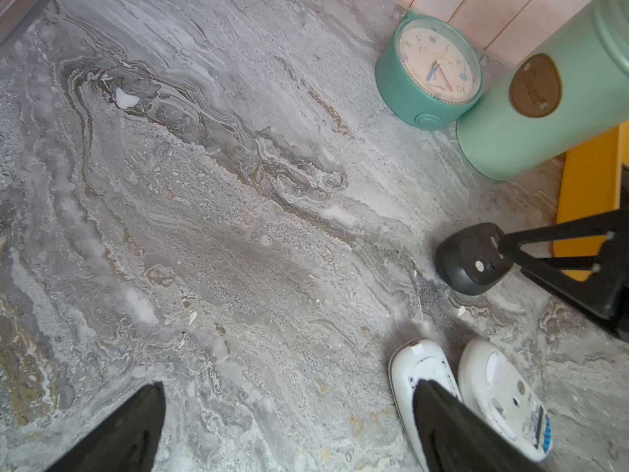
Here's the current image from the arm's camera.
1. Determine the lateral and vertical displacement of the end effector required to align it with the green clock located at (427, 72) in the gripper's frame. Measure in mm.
157 millimetres right / 112 millimetres up
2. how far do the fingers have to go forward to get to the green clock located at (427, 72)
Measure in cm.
28.3 centimetres
